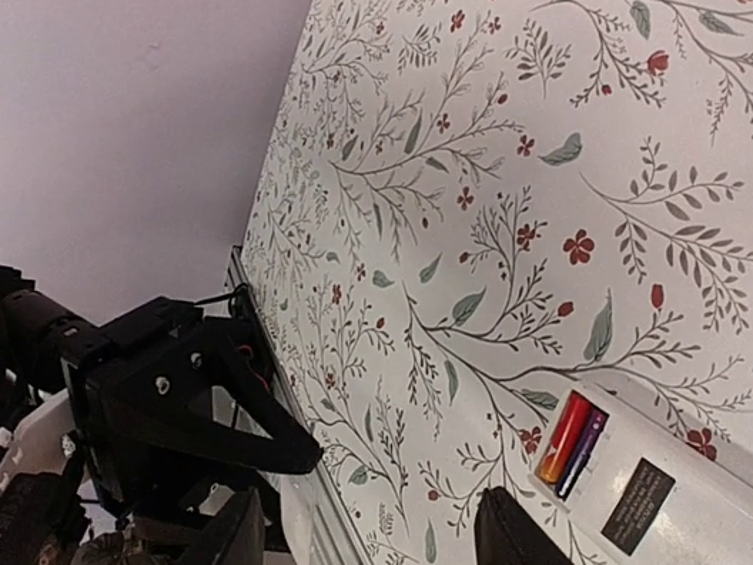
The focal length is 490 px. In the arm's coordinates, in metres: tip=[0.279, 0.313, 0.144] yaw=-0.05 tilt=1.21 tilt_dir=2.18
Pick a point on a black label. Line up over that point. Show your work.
Black label: pixel (649, 487)
Spot straight below the gripper: (639, 464)
Offset right in the image ≈ 0.002 m
Offset up in the image ≈ -0.010 m
Image right, in the arm's axes = (cos(yaw), sin(yaw)) = (cos(-0.05), sin(-0.05)) = (0.999, -0.050)
Image up, in the arm's axes = (-sin(yaw), cos(yaw)) = (0.050, 0.999)
Move = offset right × image right + offset up × image up = 0.002 × (0.999, -0.050) + (-0.010) × (0.050, 0.999) = (0.001, -0.010) m
Target = tip + move = (0.279, 0.313) + (0.001, -0.010) = (0.280, 0.303) m
Distance to move = √(0.001² + (-0.010)²) = 0.010 m
Lined up already (within 0.02 m)? 0.010 < 0.02, so yes
